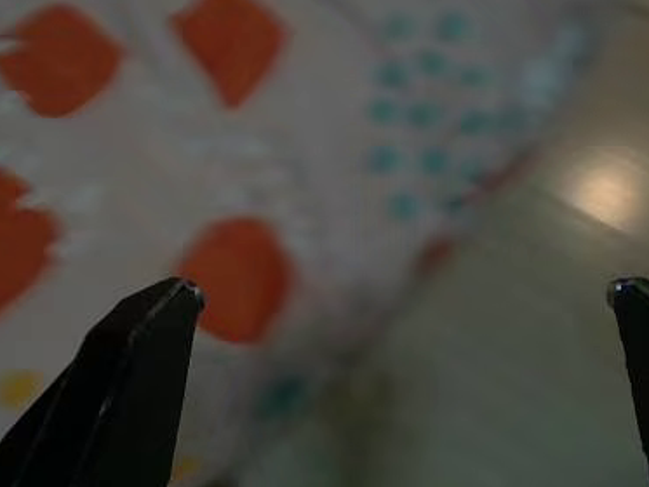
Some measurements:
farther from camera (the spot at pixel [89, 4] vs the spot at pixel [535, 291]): the spot at pixel [535, 291]
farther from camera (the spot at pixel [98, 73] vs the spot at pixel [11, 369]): the spot at pixel [98, 73]
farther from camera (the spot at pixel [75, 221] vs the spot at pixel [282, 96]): the spot at pixel [282, 96]
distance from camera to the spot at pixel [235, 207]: 34.3 centimetres
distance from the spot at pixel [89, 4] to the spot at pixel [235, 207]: 15.2 centimetres
